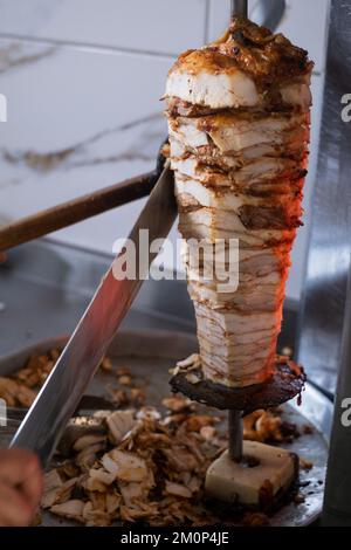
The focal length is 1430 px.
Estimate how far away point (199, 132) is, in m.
1.817
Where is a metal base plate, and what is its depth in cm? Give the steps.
Location: (242, 396)
Edges: (174, 391), (303, 385)
Span in the image = sqrt((303 - 174)^2 + (391 - 385)^2) = 129 px
Real span ≈ 17.6 cm
Depth = focal length * real span / span in the image = 1430 * 17.6 / 129 = 195.1 cm
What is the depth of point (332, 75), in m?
2.200
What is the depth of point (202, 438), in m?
2.335
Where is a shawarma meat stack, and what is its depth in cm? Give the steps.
Location: (239, 187)
Edges: (239, 384), (242, 19)
Span in the image = sqrt((242 - 239)^2 + (384 - 19)^2) = 365 px
Real span ≈ 46.6 cm
Depth = focal length * real span / span in the image = 1430 * 46.6 / 365 = 182.6 cm
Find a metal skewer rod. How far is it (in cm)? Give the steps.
Location: (235, 435)
Edges: (234, 411), (235, 461)
Span in the image = sqrt((235 - 234)^2 + (461 - 411)^2) = 50 px
Real span ≈ 7.3 cm
Depth = focal length * real span / span in the image = 1430 * 7.3 / 50 = 208.8 cm
